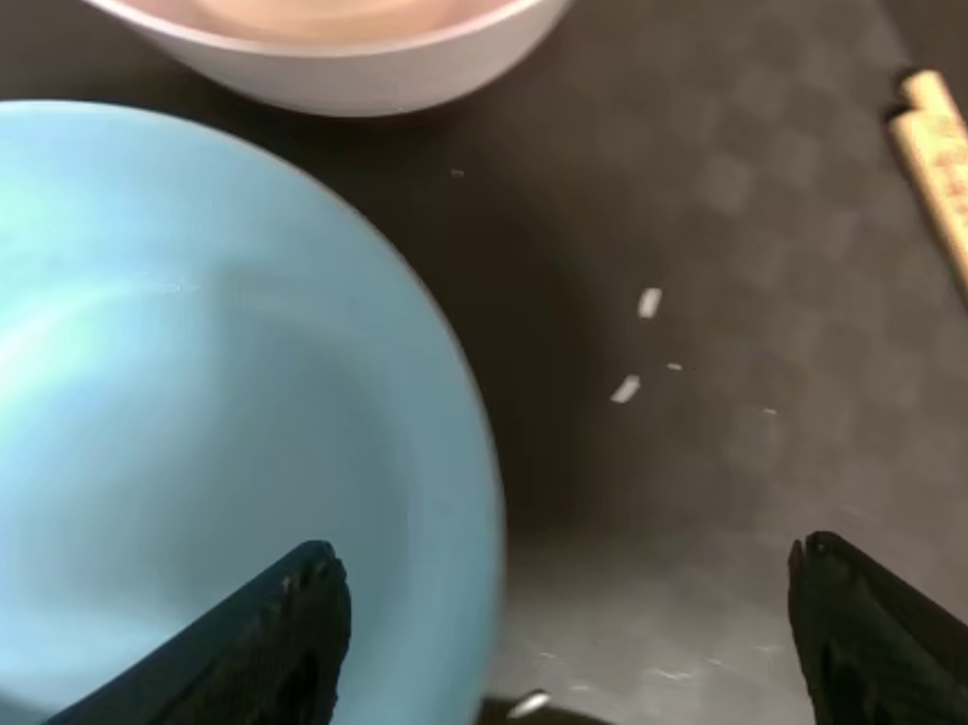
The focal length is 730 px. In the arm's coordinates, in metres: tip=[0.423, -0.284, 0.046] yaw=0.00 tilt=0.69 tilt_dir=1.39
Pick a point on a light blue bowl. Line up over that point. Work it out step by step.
Light blue bowl: pixel (154, 395)
Going straight down, the gripper lands at: (514, 546)
Gap right in the picture ≈ -0.068 m
Gap up in the picture ≈ 0.027 m
Picture right, in the arm's axes = (cos(yaw), sin(yaw)) = (cos(0.00), sin(0.00)) = (1.000, 0.000)
Picture up, in the arm's axes = (-sin(yaw), cos(yaw)) = (0.000, 1.000)
Move = gap right × picture right + gap up × picture up = -0.068 × (1.000, 0.000) + 0.027 × (0.000, 1.000) = (-0.068, 0.027) m
New position = tip + move = (0.423, -0.284) + (-0.068, 0.027) = (0.355, -0.257) m
Distance to move = √((-0.068)² + 0.027²) = 0.073 m
Lined up to begin with (within 0.02 m)? 0.073 ≥ 0.02, so no
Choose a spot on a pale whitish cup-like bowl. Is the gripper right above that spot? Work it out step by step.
Pale whitish cup-like bowl: pixel (399, 75)
Going straight down, the gripper lands at: (514, 546)
Gap right in the picture ≈ -0.025 m
Gap up in the picture ≈ 0.078 m
Picture right, in the arm's axes = (cos(yaw), sin(yaw)) = (cos(0.00), sin(0.00)) = (1.000, 0.000)
Picture up, in the arm's axes = (-sin(yaw), cos(yaw)) = (0.000, 1.000)
Move = gap right × picture right + gap up × picture up = -0.025 × (1.000, 0.000) + 0.078 × (0.000, 1.000) = (-0.025, 0.078) m
New position = tip + move = (0.423, -0.284) + (-0.025, 0.078) = (0.398, -0.206) m
Distance to move = √((-0.025)² + 0.078²) = 0.082 m
Lined up (within 0.02 m)? 0.082 ≥ 0.02, so no
